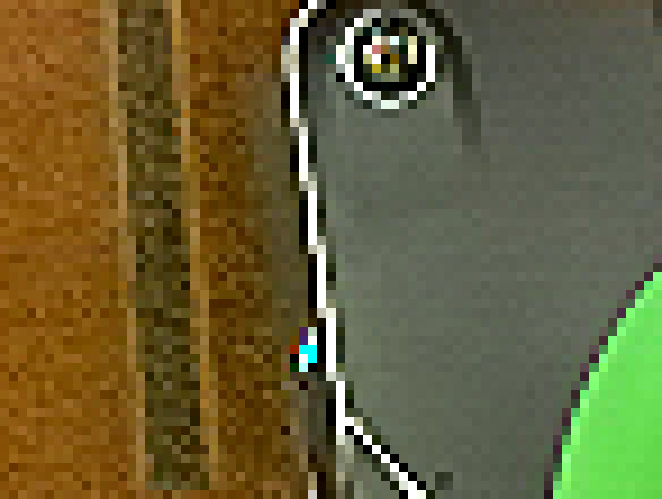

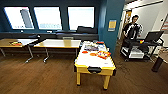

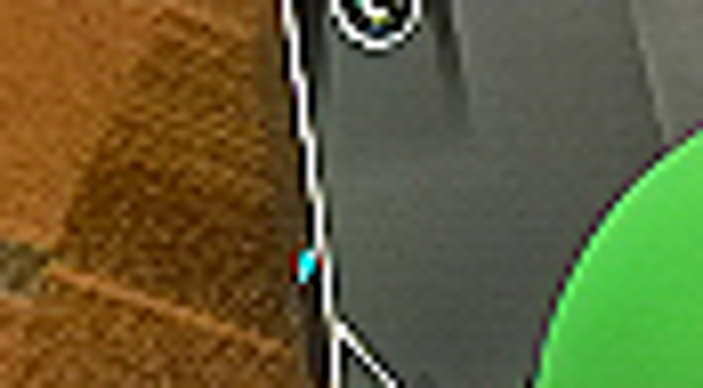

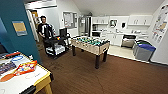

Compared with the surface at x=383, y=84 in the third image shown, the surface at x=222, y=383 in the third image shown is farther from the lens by 0.250 m.
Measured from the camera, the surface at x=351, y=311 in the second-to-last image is 0.409 m away.
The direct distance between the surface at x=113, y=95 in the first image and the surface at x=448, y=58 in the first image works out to 0.375 m.
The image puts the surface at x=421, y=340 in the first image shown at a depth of 0.428 m.
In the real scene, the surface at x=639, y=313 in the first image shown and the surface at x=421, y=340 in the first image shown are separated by 0.288 m, point to point.
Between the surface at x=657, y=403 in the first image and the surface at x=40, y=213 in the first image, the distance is 0.676 m.
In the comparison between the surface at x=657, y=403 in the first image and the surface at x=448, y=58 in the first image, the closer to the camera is the surface at x=657, y=403 in the first image.
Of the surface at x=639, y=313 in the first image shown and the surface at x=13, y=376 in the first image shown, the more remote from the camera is the surface at x=13, y=376 in the first image shown.
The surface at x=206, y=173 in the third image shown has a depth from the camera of 0.727 m.
